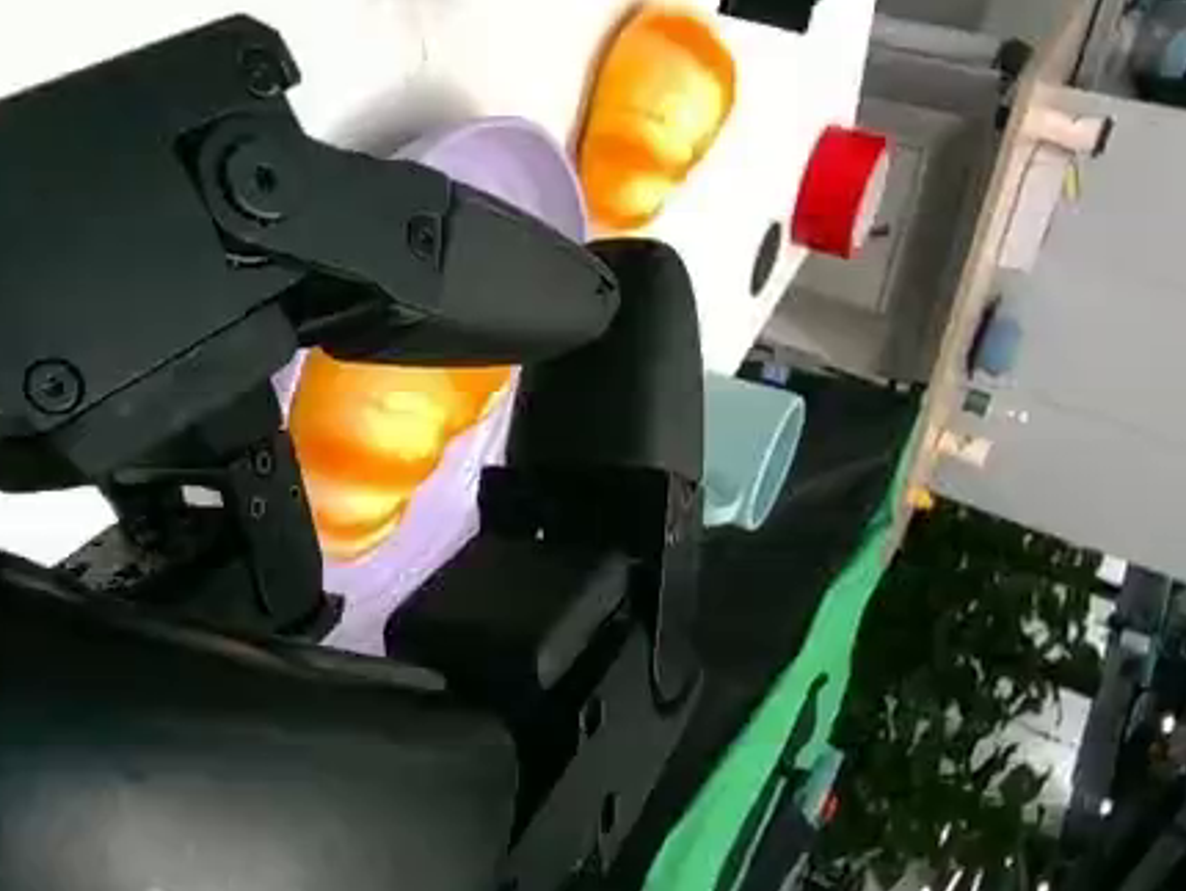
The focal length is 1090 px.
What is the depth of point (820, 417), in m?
1.182
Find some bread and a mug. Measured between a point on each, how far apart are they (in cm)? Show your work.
Bread: pixel (373, 439), depth ≈ 31.6 cm
Mug: pixel (754, 453), depth ≈ 54.9 cm
Offset across the image ≈ 15.9 cm
Depth offset = 54.9 - 31.6 = 23.3 cm
Total distance = sqrt(offset across the image^2 + depth offset^2) = sqrt(15.9^2 + 23.3^2) = 28.2 cm
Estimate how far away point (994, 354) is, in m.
2.189
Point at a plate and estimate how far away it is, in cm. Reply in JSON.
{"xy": [508, 161], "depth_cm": 38.0}
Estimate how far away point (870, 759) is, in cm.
414.9
